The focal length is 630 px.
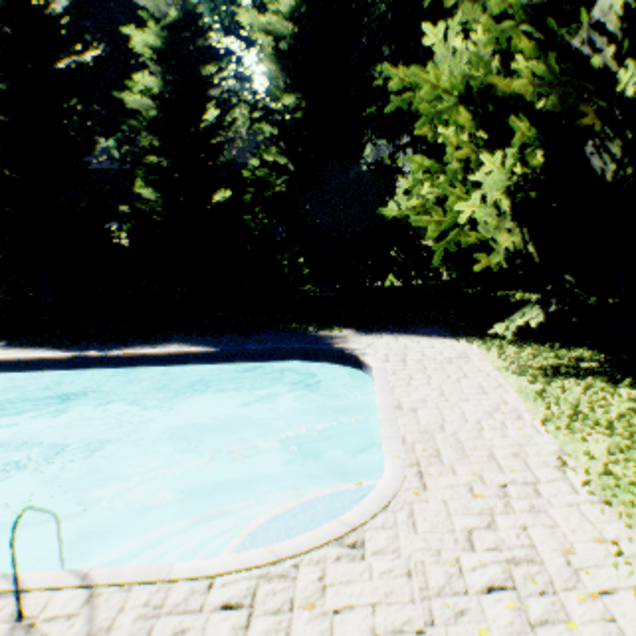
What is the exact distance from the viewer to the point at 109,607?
6417 millimetres

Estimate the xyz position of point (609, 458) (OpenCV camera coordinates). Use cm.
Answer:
(418, 200, 868)

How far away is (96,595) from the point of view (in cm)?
663

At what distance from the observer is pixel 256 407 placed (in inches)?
665

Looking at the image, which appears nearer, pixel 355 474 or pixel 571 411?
pixel 571 411

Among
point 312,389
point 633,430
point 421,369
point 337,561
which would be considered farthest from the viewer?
point 312,389

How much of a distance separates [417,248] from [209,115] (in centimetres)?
990

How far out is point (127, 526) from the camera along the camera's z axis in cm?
1258

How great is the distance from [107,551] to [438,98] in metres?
12.3

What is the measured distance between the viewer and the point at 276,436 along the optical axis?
53.0 feet

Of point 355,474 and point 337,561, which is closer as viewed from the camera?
point 337,561

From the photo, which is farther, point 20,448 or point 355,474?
point 20,448

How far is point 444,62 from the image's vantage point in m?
14.0

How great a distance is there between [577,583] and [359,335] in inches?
463

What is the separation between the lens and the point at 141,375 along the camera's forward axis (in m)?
16.9

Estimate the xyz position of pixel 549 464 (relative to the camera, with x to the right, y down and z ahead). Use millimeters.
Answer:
(3285, 2048, 8652)

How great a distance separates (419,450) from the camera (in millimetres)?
9471

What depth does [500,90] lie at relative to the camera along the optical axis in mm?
13394

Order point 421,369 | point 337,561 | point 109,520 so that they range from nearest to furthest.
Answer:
point 337,561
point 109,520
point 421,369

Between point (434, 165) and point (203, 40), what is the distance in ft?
36.7

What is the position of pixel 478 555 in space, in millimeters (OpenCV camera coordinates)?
(1727, 2495, 6649)

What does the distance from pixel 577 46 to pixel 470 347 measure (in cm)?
728

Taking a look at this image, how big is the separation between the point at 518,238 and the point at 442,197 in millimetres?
5516
